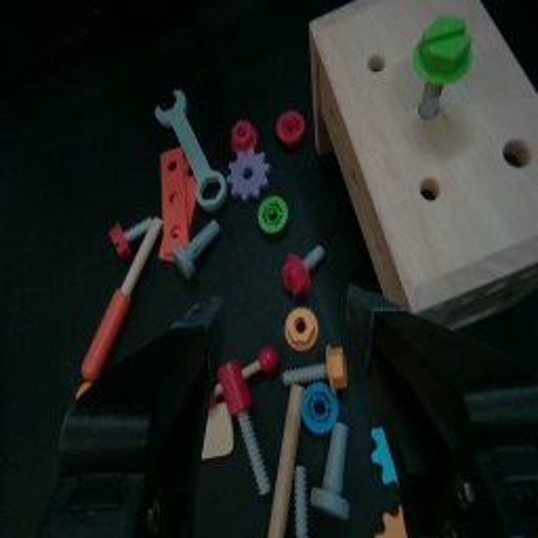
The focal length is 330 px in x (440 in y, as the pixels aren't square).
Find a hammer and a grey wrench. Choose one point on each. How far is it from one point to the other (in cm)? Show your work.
Hammer: pixel (114, 316), depth ~ 33.9 cm
Grey wrench: pixel (190, 148), depth ~ 38.6 cm
Offset in the image plane ~ 15.8 cm
Depth offset = 38.6 - 33.9 = 4.7 cm
Total distance = sqrt(offset in the image plane**2 + depth offset**2) = sqrt(15.8**2 + 4.7**2) = 16.5 cm
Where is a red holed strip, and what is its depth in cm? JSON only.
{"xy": [173, 181], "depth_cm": 38.3}
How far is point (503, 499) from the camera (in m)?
0.07
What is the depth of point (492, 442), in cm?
7.1
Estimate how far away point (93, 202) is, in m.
0.40
